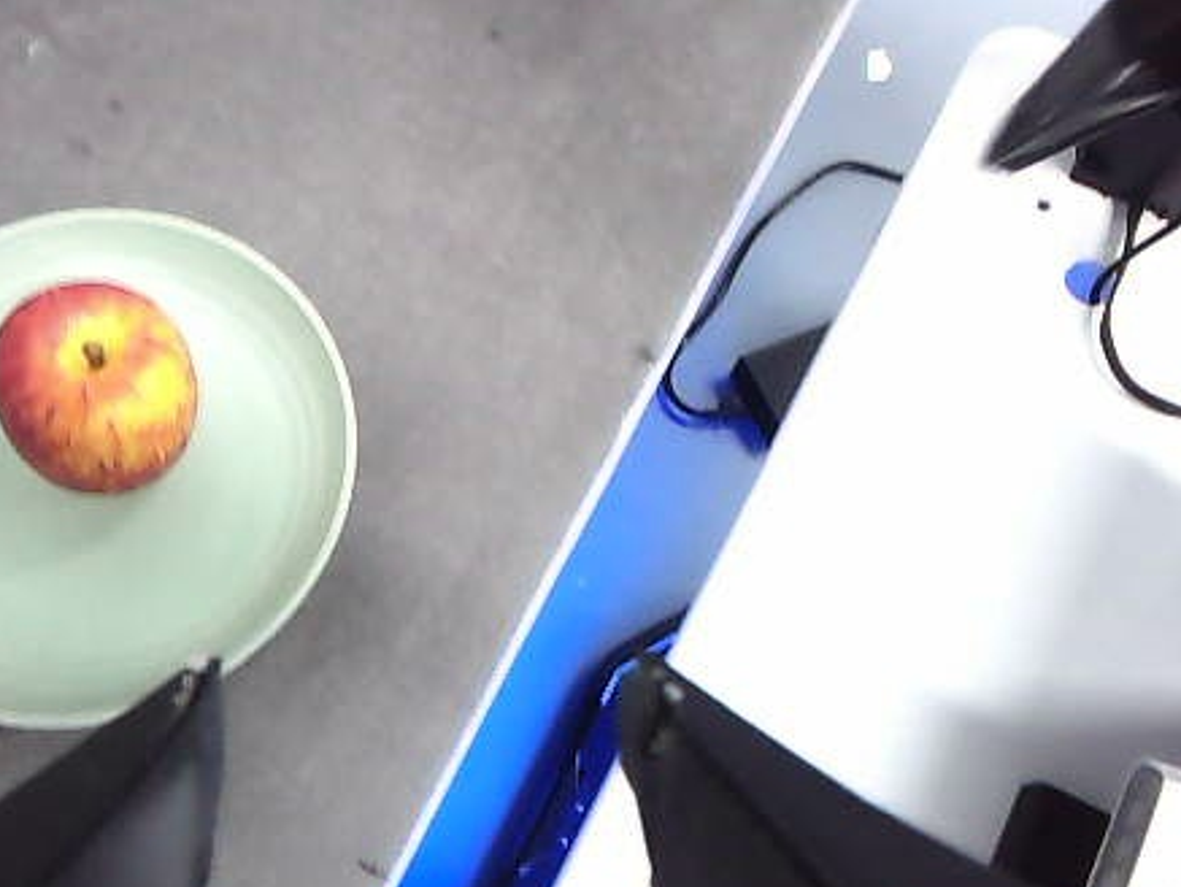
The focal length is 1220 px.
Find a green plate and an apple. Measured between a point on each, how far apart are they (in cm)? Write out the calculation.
Green plate: pixel (22, 601), depth ≈ 45.7 cm
Apple: pixel (90, 363), depth ≈ 41.4 cm
Offset across the image ≈ 9.3 cm
Depth offset = 45.7 − 41.4 = 4.3 cm
Total distance = √(offset across the image² + depth offset²) = √(9.3² + 4.3²) = 10.2 cm
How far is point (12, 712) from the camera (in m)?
0.433
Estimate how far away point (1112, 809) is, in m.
0.429
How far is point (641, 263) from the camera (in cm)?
50.0
